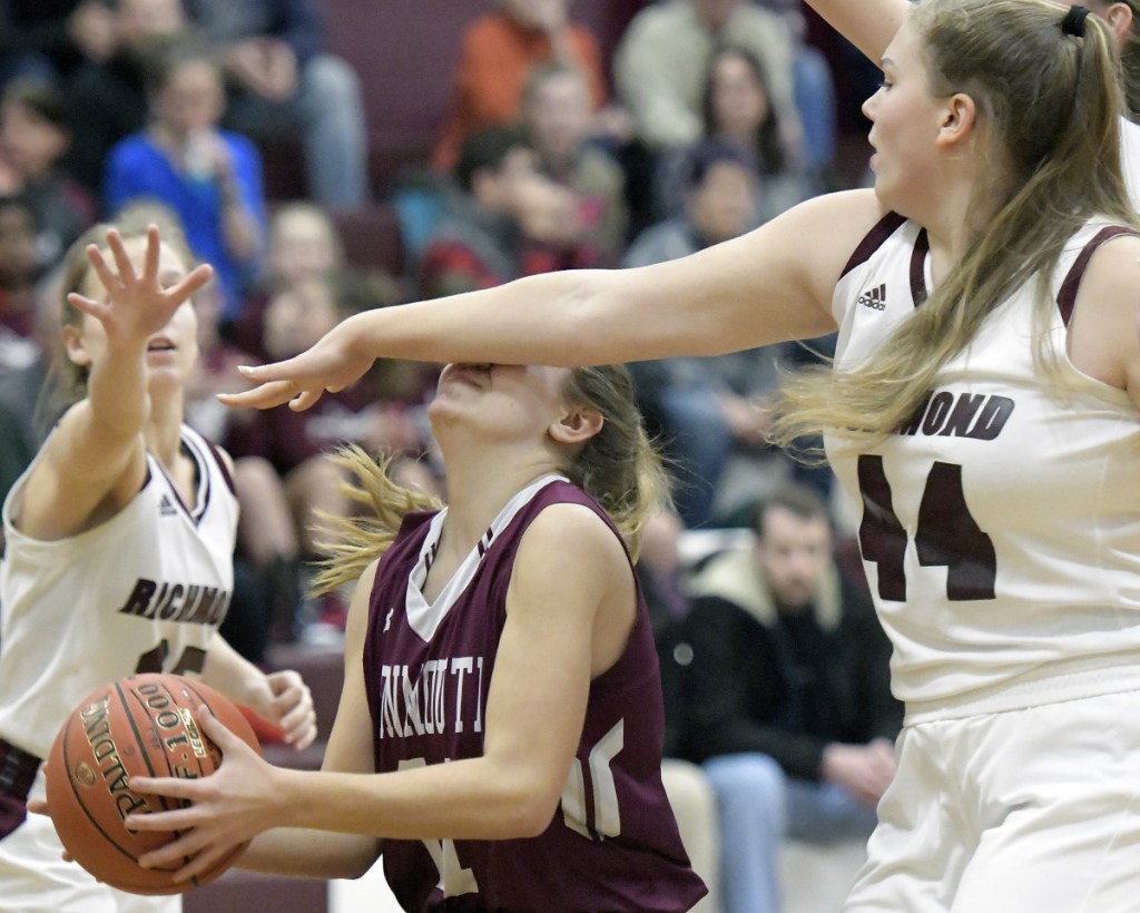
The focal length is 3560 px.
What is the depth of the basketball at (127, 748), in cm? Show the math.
Edges: (192, 678), (96, 879)
Physical span ~ 31.2 cm
Apparent span = sqrt((192 - 96)**2 + (879 - 678)**2) = 223 px
Depth = focal length * physical span / apparent span = 3560 * 31.2 / 223 = 498.1 cm
